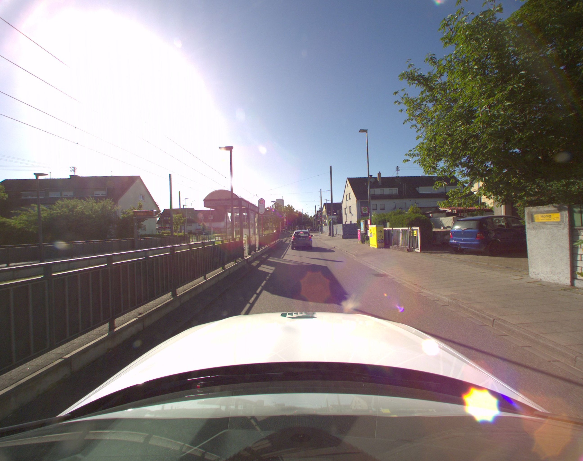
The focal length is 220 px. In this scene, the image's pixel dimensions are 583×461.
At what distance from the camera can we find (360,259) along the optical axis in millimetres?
10814

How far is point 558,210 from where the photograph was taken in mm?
4618

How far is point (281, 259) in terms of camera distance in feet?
37.6

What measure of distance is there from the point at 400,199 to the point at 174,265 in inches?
1703

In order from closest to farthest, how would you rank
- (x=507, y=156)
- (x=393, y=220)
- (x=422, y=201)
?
(x=507, y=156), (x=393, y=220), (x=422, y=201)

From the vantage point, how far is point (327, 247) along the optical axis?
63.0 feet

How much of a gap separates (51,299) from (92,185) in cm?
4725

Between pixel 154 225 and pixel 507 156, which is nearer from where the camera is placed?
pixel 507 156

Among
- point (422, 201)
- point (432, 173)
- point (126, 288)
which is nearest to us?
point (126, 288)

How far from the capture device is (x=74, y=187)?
3605 cm

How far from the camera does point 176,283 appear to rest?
440 cm

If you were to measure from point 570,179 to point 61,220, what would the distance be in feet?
113

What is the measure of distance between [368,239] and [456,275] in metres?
11.7

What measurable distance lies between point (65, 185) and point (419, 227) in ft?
169

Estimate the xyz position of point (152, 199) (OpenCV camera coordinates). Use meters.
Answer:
(-28.19, -5.77, 42.85)

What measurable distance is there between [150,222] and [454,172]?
48525 millimetres

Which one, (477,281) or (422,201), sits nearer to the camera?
(477,281)

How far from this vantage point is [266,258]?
39.0ft

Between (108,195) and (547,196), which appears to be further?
(108,195)

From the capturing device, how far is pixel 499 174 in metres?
6.21

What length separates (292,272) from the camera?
307 inches

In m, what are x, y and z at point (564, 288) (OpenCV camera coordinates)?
(5.37, 1.17, 4.35)

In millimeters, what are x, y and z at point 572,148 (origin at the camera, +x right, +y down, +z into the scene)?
(5634, -1631, 4446)
